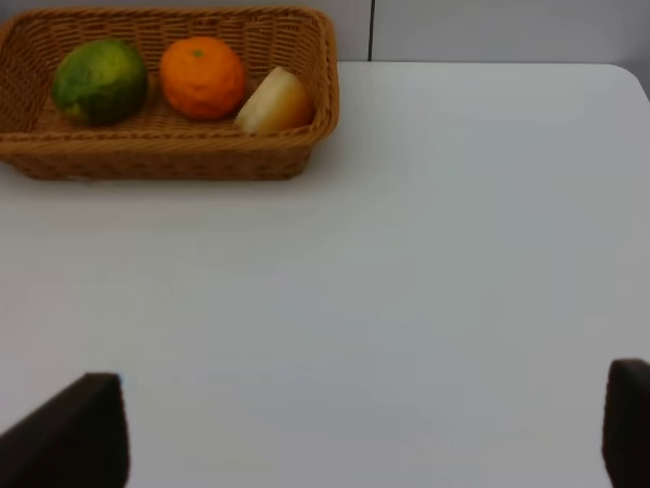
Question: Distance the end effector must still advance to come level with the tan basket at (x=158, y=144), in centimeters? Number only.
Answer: 36.6

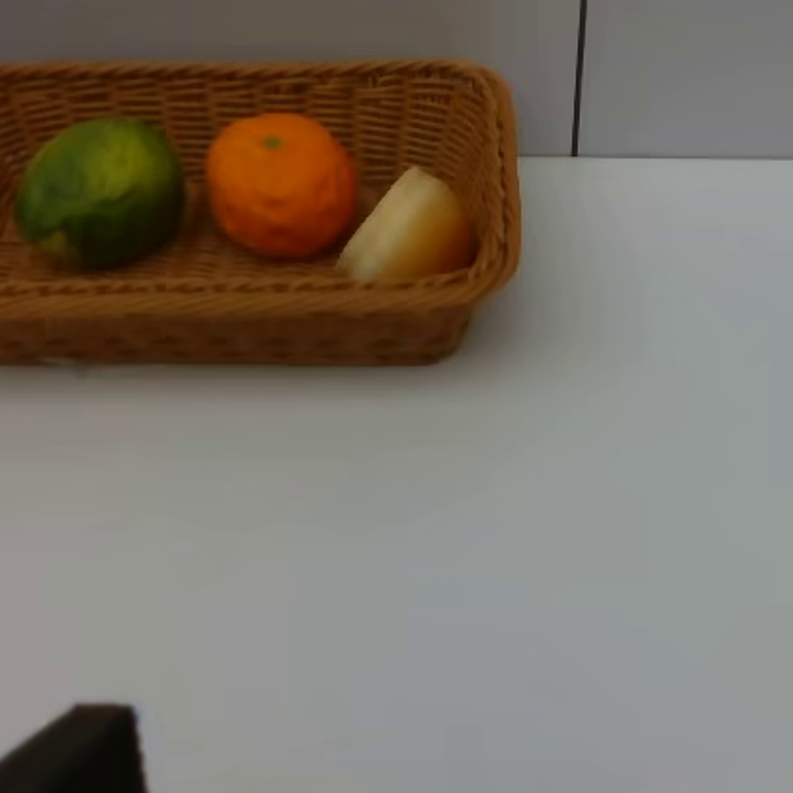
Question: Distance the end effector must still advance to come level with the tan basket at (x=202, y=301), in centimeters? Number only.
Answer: 36.6

